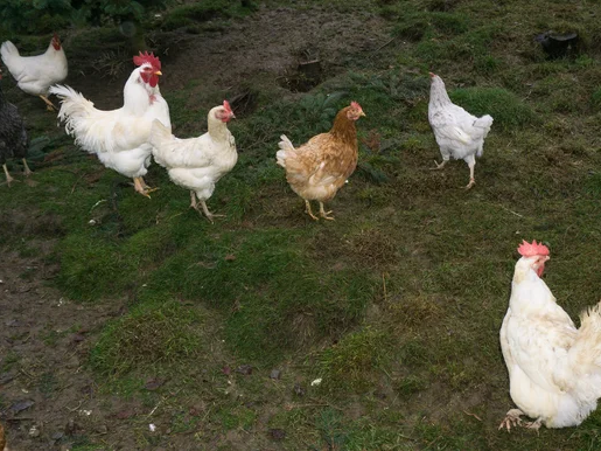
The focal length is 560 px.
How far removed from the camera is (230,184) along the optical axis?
6.11m

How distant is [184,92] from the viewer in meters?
7.81

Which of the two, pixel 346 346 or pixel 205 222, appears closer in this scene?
pixel 346 346

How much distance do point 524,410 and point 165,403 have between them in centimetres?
243

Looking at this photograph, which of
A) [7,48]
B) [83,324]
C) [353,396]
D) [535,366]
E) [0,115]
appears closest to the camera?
[535,366]

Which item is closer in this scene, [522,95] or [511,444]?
[511,444]

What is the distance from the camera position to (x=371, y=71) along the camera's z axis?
7882 mm

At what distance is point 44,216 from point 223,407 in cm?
329

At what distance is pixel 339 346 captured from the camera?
13.8 feet

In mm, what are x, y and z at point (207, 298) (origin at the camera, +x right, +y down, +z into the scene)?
(-814, 637, 4890)

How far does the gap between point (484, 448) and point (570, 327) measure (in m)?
0.94

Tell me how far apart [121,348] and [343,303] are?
1779 mm

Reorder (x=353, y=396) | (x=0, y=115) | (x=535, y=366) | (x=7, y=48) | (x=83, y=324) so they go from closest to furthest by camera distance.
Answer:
(x=535, y=366) < (x=353, y=396) < (x=83, y=324) < (x=0, y=115) < (x=7, y=48)

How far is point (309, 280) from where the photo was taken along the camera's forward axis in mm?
4691

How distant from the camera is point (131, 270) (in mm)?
5275

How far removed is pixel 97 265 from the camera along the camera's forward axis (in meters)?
5.32

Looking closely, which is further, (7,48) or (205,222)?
(7,48)

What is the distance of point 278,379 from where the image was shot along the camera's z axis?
416cm

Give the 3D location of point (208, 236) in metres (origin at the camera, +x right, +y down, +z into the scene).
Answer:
(-0.89, 0.11, 5.44)

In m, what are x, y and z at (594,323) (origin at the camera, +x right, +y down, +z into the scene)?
(1.56, 0.52, 2.93)

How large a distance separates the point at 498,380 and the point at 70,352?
3.31 meters

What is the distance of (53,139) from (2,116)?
1.14 m

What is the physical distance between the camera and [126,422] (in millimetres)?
3925
